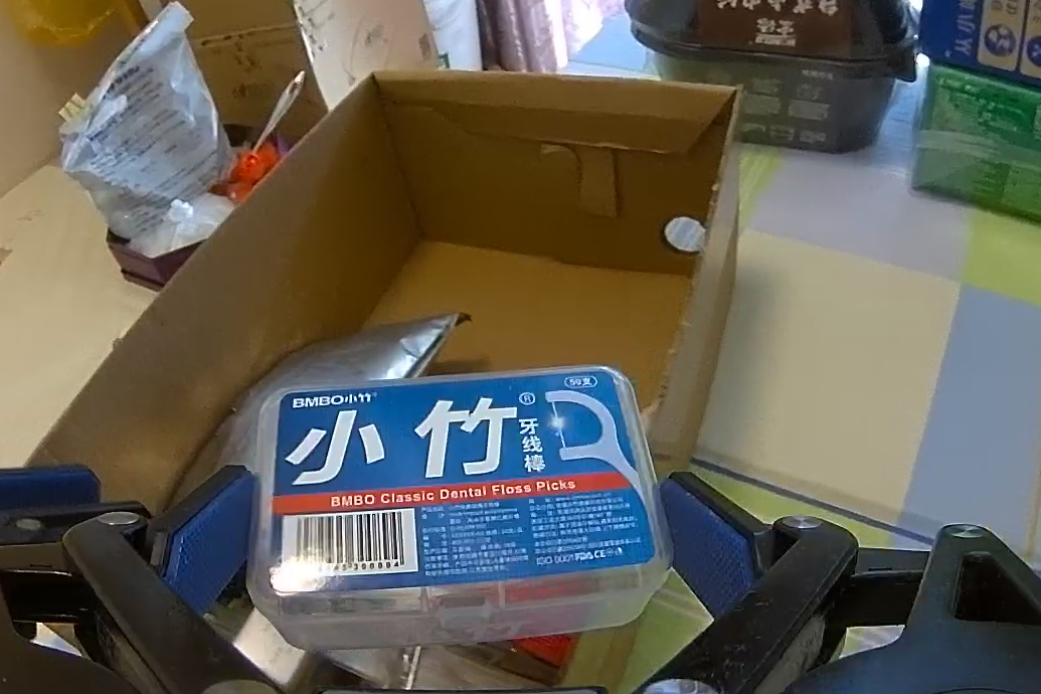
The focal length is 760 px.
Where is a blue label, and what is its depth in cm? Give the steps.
Position in the image: (513, 475)
Edges: (273, 493), (639, 466)
Size in the image = √((639 − 273)² + (493 − 466)²) = 367 px
Real size ≈ 6.3 cm
Distance from the camera = focal length × real size ÷ size in the image = 760 × 6.3 ÷ 367 = 13.0 cm
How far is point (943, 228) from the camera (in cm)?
40.6
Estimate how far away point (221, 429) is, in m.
0.330
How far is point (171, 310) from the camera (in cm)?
31.0
